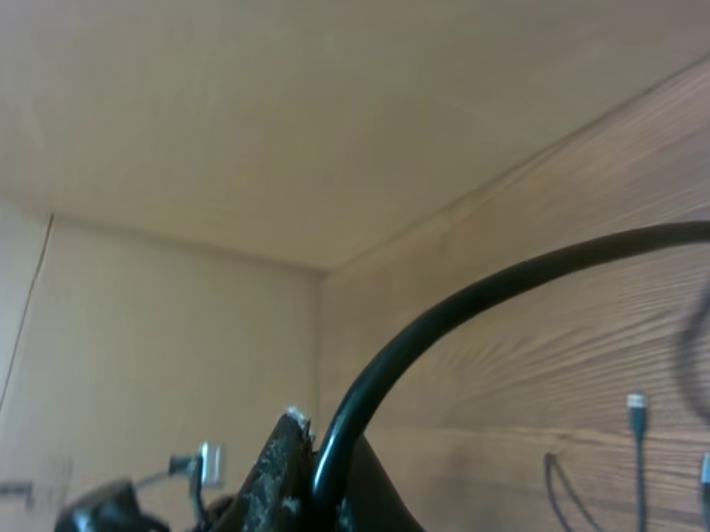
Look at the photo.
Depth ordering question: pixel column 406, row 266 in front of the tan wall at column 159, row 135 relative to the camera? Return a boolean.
false
